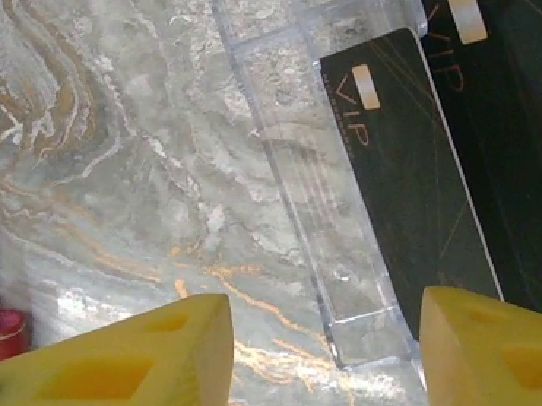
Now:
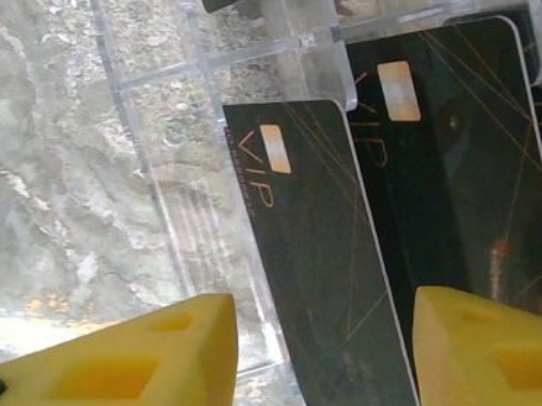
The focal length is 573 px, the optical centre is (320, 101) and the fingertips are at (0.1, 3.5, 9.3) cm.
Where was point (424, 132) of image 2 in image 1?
[492, 48]
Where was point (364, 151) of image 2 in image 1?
[443, 79]
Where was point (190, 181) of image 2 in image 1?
[300, 138]
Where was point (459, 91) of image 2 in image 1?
[516, 1]
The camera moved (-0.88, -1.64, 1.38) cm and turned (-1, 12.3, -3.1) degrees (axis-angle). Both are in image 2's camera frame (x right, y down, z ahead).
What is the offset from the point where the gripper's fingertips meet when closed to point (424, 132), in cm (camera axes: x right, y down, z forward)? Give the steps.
Match in image 1: (492, 48)
Lens distortion: small
With the camera's turn undone = (492, 48) rotated by (1, -12.3, 3.1) degrees = (367, 46)
Parallax in y = 46 - 132 = -86 px
Pixels from centre = 46 - 101 = -55 px
Depth = (focal length * move down - pixels from centre * move ahead) / parallax = (573 * (-1.64) - (-55) * 1.38) / (-86) = (-939.72 - (-75.9)) / (-86) = -863.82 / (-86) = 10.0 cm
Right of the camera = (x - centre x) * depth / focal length = (424 - 320) * 10.0 / 573 = 1.8 cm
Down from the camera = (y - centre y) * depth / focal length = (132 - 101) * 10.0 / 573 = 0.5 cm
Offset = (right, down, depth) - fingertips = (1.8, 0.5, 10.0) - (0.1, 3.5, 9.3) = (1.7, -3.0, 0.7) cm
Between the fingers? no
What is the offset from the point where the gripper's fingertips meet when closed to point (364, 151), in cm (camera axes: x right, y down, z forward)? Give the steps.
Match in image 1: (443, 79)
Lens distortion: small
With the camera's turn undone = (443, 79) rotated by (1, -12.3, 3.1) degrees = (319, 73)
Parallax in y = 73 - 151 = -78 px
Pixels from centre = 73 - 101 = -28 px
Depth = (focal length * move down - pixels from centre * move ahead) / parallax = (573 * (-1.64) - (-28) * 1.38) / (-78) = (-939.72 - (-38.64)) / (-78) = -901.08 / (-78) = 11.6 cm
Right of the camera = (x - centre x) * depth / focal length = (364 - 320) * 11.6 / 573 = 0.9 cm
Down from the camera = (y - centre y) * depth / focal length = (151 - 101) * 11.6 / 573 = 1.0 cm
Offset = (right, down, depth) - fingertips = (0.9, 1.0, 11.6) - (0.1, 3.5, 9.3) = (0.8, -2.5, 2.3) cm
Between the fingers? no
